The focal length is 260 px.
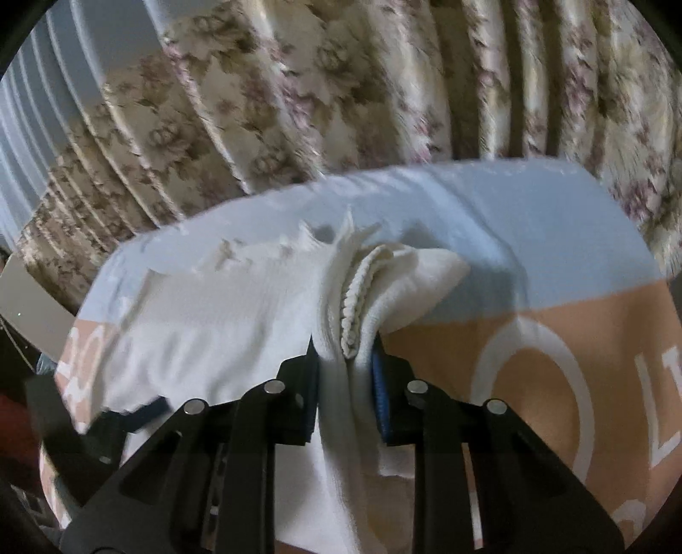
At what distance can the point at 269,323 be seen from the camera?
22.3cm

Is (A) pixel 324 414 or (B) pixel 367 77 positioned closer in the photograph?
(A) pixel 324 414

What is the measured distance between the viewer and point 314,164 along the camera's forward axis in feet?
1.65

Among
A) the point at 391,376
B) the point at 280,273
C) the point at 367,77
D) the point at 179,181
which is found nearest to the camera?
the point at 391,376

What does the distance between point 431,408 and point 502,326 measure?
0.15m

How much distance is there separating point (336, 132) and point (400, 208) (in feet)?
0.86

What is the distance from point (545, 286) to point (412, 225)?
14.9 centimetres

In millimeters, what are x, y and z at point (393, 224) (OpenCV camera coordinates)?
(56, -51, 275)

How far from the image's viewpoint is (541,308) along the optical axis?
0.17m

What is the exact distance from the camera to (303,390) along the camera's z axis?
0.256ft

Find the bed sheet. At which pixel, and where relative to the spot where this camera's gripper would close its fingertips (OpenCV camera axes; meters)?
(533, 255), offset (0.179, -0.052, 0.070)

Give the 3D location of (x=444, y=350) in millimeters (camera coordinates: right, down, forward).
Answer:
(76, 57, 177)

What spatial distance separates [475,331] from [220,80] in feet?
2.05

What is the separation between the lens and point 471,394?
0.492 ft

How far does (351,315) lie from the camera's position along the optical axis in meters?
0.12

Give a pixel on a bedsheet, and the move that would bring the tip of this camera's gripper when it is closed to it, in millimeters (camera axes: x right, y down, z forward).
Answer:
(554, 238), offset (216, -70, 72)

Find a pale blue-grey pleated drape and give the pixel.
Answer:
(63,76)

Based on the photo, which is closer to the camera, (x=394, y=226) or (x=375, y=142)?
(x=394, y=226)

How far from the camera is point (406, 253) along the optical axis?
0.15 meters

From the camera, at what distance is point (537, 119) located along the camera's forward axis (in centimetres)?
32.2
